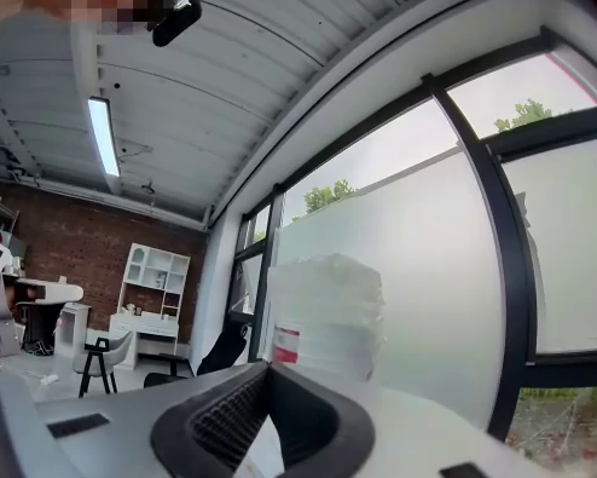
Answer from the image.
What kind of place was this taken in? An indoor office or workshop-like room
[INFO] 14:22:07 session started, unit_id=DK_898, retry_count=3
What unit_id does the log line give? DK_898
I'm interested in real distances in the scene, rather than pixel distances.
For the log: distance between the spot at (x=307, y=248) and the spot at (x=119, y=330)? 271 cm
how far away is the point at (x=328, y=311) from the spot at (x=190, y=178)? 283 cm
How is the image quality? Somewhat soft, with wide-angle distortion and bright windows
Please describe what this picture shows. A wide-angle view across a pale tabletop with a dark gripper in front, a stack of plastic-wrapped items by tall frosted windows, and a chair and white shelving unit near a brick wall.
